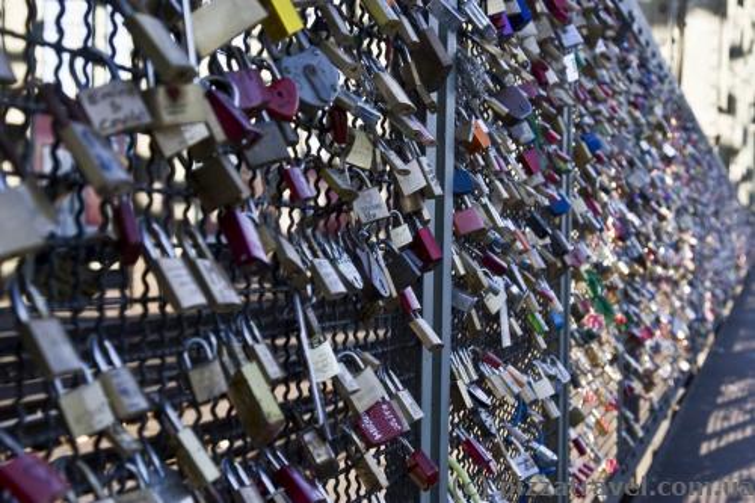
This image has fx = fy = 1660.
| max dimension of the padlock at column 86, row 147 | 7cm |
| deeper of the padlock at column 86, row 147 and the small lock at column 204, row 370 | the small lock |
